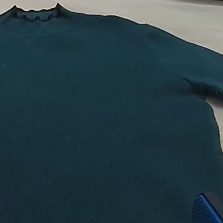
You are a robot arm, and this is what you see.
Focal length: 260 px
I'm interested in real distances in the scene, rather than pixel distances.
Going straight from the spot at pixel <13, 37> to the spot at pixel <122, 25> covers 200 mm.
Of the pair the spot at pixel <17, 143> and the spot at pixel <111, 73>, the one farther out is the spot at pixel <111, 73>.
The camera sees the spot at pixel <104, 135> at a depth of 309 mm.
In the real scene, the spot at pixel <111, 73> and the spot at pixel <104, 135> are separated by 114 mm, point to point.
